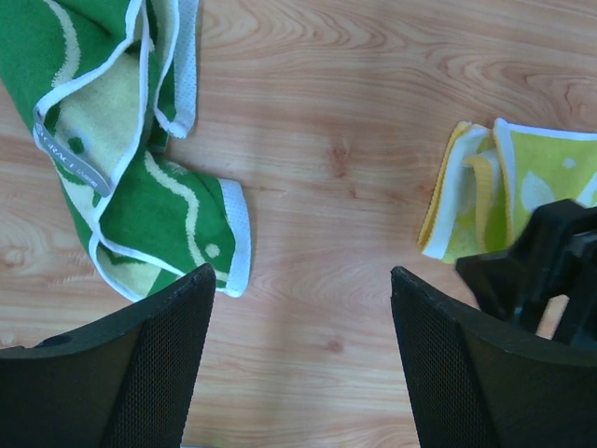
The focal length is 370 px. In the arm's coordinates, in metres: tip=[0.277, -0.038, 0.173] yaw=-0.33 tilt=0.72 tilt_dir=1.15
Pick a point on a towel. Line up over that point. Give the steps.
Towel: at (98, 75)
Spot straight below the gripper: (289, 223)
Error right in the picture ≈ -0.116 m
Error up in the picture ≈ 0.100 m
Picture right, in the arm's axes = (cos(yaw), sin(yaw)) = (cos(-0.33), sin(-0.33)) = (0.946, -0.324)
Picture up, in the arm's axes = (-sin(yaw), cos(yaw)) = (0.324, 0.946)
Move = error right × picture right + error up × picture up = -0.116 × (0.946, -0.324) + 0.100 × (0.324, 0.946) = (-0.077, 0.132) m
Goal = tip + move = (0.277, -0.038) + (-0.077, 0.132) = (0.200, 0.094) m
Distance to move = √((-0.077)² + 0.132²) = 0.153 m
Already lined up (within 0.02 m)? 0.153 ≥ 0.02, so no
